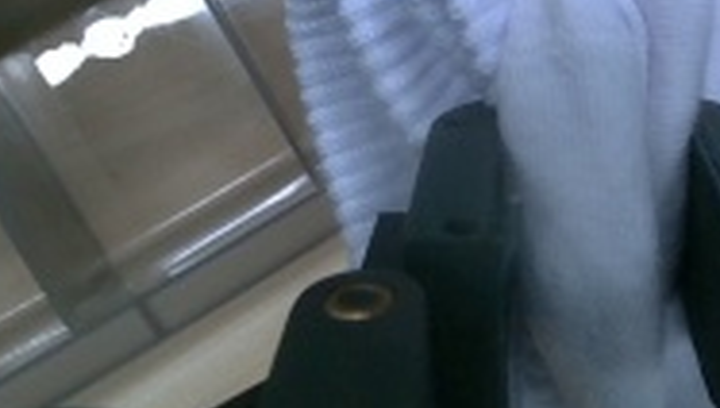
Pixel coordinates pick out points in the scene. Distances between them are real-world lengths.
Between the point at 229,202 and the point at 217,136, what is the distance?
0.02 metres

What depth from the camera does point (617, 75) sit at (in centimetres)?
8.6

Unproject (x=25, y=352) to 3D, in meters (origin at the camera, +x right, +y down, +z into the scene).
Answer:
(-0.084, 0.037, 0.238)

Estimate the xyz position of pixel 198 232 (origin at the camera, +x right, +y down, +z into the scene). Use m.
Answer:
(-0.042, 0.007, 0.241)

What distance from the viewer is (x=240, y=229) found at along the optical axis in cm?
24.1

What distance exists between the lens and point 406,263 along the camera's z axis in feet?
0.25

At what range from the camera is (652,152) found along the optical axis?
0.09 m

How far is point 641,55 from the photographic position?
3.39 inches

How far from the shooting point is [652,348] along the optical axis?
0.09m

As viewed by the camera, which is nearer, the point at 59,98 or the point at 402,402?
the point at 402,402

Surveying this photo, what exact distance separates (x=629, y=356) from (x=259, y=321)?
0.16 metres

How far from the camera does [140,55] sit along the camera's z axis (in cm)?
23.5

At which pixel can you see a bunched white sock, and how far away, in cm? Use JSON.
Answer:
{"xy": [621, 40], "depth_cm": 8.5}

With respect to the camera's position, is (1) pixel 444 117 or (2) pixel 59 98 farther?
(2) pixel 59 98

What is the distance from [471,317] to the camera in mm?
76

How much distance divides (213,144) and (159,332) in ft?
0.28

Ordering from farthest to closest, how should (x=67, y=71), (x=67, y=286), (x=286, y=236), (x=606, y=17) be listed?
(x=67, y=71), (x=67, y=286), (x=286, y=236), (x=606, y=17)

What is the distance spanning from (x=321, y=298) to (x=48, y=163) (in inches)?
7.15
